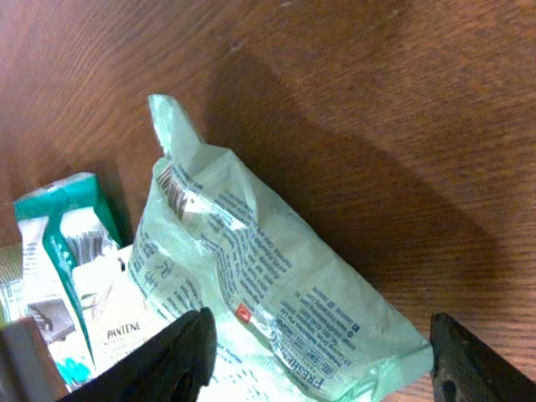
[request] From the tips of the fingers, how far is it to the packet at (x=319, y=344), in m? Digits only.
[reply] 0.008
